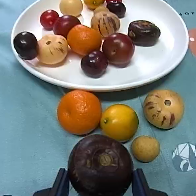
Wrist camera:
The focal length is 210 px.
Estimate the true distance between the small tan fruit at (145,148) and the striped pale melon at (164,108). Around 1.8 in, point to point.
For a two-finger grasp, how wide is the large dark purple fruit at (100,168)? Probably around 1.6 in.
